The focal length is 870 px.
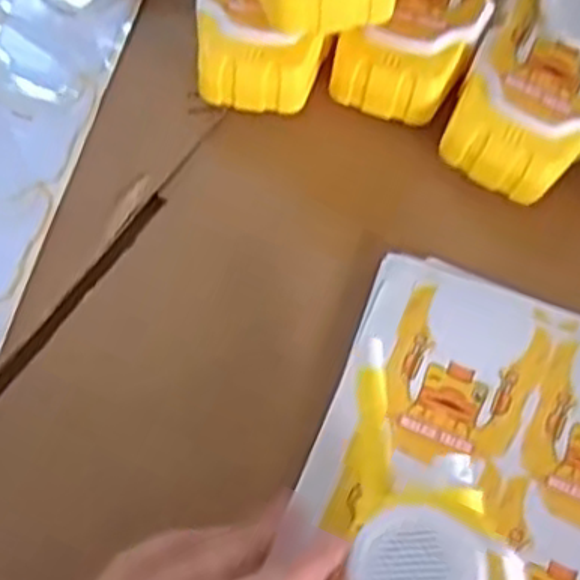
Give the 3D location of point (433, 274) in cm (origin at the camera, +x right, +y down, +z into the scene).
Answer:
(5.9, -0.6, 37.7)

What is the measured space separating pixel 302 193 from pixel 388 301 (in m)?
0.066

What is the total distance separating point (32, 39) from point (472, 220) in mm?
223

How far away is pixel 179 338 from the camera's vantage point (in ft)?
1.223

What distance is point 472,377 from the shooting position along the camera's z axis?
1.192 ft

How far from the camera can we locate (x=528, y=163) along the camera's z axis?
1.240 feet

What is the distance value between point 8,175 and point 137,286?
79mm

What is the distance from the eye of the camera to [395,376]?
36.0cm

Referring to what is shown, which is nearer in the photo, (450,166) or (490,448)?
(490,448)

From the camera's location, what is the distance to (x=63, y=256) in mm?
379

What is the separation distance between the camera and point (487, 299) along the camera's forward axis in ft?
1.232

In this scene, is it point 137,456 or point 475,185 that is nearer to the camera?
point 137,456

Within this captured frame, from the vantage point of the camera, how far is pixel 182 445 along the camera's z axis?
1.161ft

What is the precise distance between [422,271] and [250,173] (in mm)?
91

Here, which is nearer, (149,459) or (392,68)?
(149,459)

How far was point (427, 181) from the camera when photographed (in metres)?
0.401

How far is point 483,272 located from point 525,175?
43 mm

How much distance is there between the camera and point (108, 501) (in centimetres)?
34.3

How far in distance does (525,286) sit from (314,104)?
0.406ft

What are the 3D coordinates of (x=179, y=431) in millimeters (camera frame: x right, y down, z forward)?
(-46, 59, 356)

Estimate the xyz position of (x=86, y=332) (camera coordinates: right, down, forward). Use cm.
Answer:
(-8.9, 1.9, 37.0)
